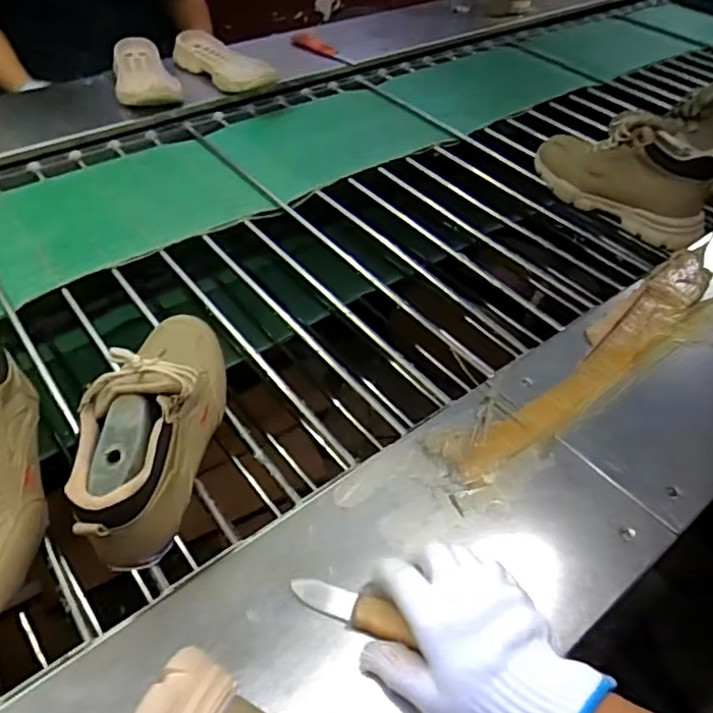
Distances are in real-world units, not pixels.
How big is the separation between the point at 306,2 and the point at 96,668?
2.748 meters

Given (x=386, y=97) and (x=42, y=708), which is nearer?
(x=42, y=708)

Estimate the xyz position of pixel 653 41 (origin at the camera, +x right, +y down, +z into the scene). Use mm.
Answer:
(770, -818, 1564)

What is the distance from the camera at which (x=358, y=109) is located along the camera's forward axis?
1205 millimetres

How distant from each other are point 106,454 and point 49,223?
54.5 cm

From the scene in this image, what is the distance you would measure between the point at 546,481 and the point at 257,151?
31.14 inches

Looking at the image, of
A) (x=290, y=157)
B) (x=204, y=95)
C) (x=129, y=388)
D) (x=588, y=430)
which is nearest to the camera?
(x=129, y=388)

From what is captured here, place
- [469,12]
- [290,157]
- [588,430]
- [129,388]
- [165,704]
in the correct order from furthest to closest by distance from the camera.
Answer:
[469,12]
[290,157]
[588,430]
[129,388]
[165,704]

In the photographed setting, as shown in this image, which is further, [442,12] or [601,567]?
[442,12]

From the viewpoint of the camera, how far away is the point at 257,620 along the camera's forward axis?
1.601 ft

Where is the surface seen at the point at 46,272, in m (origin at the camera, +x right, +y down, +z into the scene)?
(-0.414, -0.112, 0.817)

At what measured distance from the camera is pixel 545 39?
4.922ft

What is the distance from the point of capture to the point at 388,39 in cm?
144.8

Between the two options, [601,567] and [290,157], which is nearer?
[601,567]

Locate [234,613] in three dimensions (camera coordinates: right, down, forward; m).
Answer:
(-0.097, 0.206, 0.493)

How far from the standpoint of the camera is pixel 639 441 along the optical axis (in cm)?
62.2

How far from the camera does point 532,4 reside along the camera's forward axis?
156.6cm

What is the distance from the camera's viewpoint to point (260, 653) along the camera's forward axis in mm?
474

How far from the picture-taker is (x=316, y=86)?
1282 mm

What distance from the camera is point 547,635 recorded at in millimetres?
428

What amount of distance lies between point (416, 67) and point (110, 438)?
118.0 cm

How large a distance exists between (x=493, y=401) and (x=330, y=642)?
29.3 centimetres

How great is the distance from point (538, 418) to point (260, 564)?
31.4 centimetres
